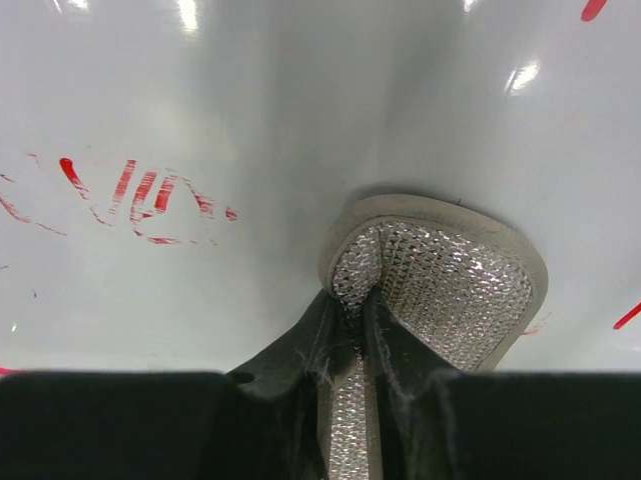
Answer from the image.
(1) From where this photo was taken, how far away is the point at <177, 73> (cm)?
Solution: By my estimate, the point at <177, 73> is 11.4 centimeters from the camera.
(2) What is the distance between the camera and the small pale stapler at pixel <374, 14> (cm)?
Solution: I don't see any small pale stapler in this image.
